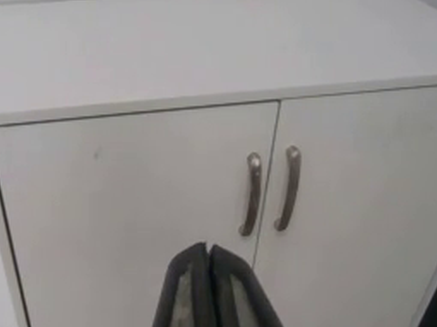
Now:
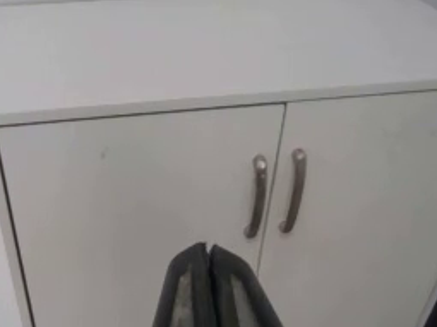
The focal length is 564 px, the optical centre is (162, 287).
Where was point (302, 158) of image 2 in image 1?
[296, 155]
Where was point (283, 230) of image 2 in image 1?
[278, 228]
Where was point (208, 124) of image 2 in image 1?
[202, 122]
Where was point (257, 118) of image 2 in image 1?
[252, 117]
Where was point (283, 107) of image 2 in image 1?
[277, 104]
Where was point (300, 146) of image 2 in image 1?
[294, 143]
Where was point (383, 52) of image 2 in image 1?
[376, 48]
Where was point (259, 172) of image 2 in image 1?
[254, 170]
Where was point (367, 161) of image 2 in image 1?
[362, 158]
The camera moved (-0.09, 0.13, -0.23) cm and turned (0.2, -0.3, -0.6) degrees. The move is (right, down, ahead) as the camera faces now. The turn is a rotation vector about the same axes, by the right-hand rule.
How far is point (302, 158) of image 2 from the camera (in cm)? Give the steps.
In image 1: (296, 155)
Lens distortion: small
Without the rotation = (296, 155) rotated by (-0.2, 0.3, 0.6) degrees = (300, 158)
Parallax in x = 300 - 302 = -2 px, too small to triangulate
Depth by eye: about 55.2 cm
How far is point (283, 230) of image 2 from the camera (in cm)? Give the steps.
In image 1: (278, 228)
Lens distortion: small
Without the rotation = (278, 228) rotated by (-0.2, 0.3, 0.6) degrees = (282, 231)
Parallax in x = 282 - 283 = -1 px, too small to triangulate
Depth by eye: about 61.1 cm
